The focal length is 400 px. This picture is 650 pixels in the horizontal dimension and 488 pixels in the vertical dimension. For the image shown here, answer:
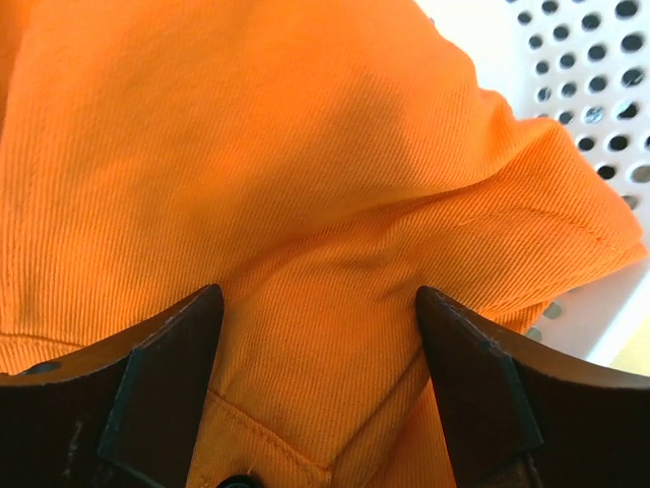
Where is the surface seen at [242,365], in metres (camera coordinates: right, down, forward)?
(-0.029, 0.040, 0.135)

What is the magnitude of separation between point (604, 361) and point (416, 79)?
11.2cm

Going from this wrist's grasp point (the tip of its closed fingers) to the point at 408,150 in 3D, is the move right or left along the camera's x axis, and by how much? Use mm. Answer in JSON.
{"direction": "right", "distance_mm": 28}

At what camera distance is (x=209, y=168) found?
0.132 meters

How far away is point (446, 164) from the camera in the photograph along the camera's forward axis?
130 mm

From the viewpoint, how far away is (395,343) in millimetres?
136

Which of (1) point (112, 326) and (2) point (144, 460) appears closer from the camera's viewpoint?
(2) point (144, 460)

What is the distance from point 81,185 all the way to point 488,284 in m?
0.135

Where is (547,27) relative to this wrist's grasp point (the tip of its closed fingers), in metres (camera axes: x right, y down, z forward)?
(0.092, -0.109, 0.010)

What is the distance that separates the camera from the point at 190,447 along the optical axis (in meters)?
0.116

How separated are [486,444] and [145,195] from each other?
121mm

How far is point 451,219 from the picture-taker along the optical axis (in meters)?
0.136

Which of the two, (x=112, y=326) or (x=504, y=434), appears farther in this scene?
(x=112, y=326)

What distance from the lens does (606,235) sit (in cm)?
12.7

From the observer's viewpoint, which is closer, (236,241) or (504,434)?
(504,434)

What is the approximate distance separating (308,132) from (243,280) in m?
0.055

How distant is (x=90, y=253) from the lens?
127mm

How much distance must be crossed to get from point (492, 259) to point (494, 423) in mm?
58

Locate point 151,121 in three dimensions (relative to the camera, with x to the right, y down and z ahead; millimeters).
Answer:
(-57, -41, 128)

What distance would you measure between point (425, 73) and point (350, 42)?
0.087 feet

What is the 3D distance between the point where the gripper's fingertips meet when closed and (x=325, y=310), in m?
0.015

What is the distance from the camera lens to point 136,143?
127 millimetres

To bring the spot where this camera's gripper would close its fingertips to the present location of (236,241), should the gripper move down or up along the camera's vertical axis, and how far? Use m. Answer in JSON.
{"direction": "up", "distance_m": 0.021}

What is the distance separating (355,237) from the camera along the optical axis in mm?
138

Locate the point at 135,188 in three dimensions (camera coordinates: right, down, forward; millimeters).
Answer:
(-62, -19, 128)
